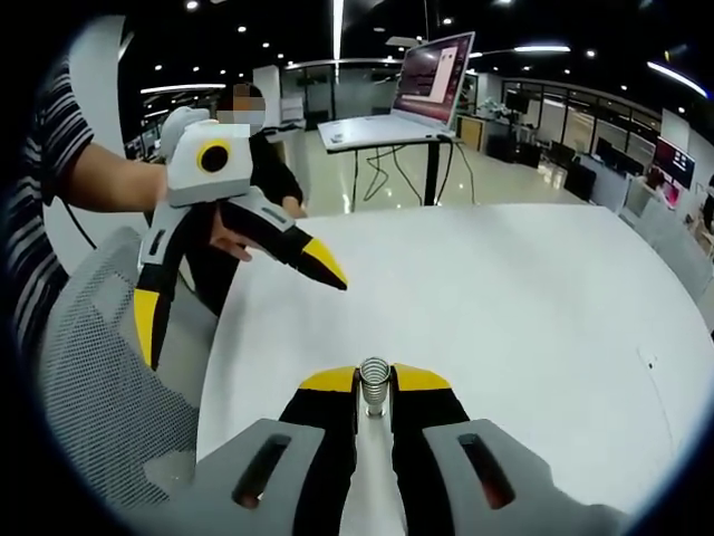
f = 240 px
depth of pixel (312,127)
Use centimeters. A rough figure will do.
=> It's about 486 cm away.
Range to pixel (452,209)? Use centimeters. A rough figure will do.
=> It's about 46 cm away.
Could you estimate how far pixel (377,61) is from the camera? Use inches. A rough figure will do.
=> Roughly 157 in from the viewpoint.
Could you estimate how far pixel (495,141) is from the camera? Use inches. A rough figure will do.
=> That's 149 in.
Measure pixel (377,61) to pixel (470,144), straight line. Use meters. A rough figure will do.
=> About 2.93 m.
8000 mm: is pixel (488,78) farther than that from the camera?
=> no
